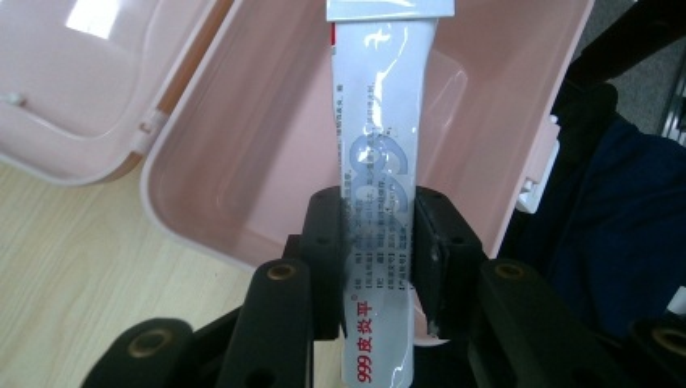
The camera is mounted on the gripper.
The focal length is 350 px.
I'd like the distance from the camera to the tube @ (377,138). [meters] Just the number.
0.091
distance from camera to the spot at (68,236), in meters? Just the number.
0.250
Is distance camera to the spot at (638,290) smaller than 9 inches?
no
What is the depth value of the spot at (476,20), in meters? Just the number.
0.259
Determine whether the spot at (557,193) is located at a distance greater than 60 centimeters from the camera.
no
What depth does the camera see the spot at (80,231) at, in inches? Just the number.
9.9
